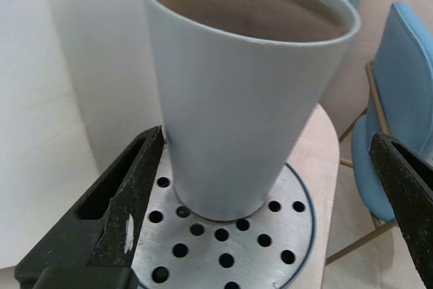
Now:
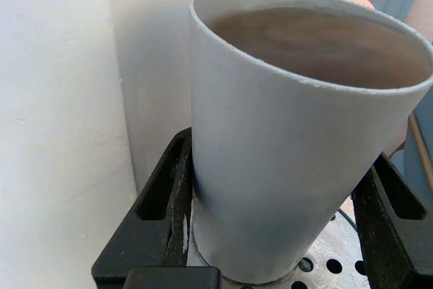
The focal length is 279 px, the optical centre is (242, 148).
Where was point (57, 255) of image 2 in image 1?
[21, 207]
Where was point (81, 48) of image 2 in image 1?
[15, 12]
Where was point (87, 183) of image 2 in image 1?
[40, 138]
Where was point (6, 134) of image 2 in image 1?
out of view
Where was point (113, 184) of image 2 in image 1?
[66, 140]
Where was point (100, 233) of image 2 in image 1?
[60, 186]
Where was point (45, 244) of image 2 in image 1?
[9, 197]
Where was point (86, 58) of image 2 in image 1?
[22, 21]
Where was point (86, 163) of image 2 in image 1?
[37, 119]
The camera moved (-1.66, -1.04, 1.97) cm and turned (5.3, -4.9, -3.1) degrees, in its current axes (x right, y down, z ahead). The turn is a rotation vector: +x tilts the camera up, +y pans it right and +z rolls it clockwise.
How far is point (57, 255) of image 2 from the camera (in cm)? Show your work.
Same point in image 1: (21, 207)
Lens distortion: small
Corrected for the turn = (21, 207) rotated by (-5.3, 4.9, 3.1) degrees = (50, 219)
Disparity in y = 219 − 255 = -36 px
Pixels from centre = 219 − 148 = 71 px
Depth = (focal length × move down − pixels from centre × move ahead) / disparity = (279 × (-1.04) − 71 × 1.97) / (-36) = (-290.16 − 139.87) / (-36) = -430.03 / (-36) = 11.9 cm
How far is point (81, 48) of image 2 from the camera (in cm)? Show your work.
Same point in image 1: (15, 12)
Lens distortion: small
Corrected for the turn = (15, 12) rotated by (-5.3, 4.9, 3.1) degrees = (66, 39)
Disparity in x = 66 − 81 = -15 px
Pixels from centre = 66 − 242 = -176 px
Depth = (focal length × move right − pixels from centre × move ahead) / disparity = (279 × (-1.66) − (-176) × 1.97) / (-15) = (-463.14 − (-346.72)) / (-15) = -116.42 / (-15) = 7.8 cm
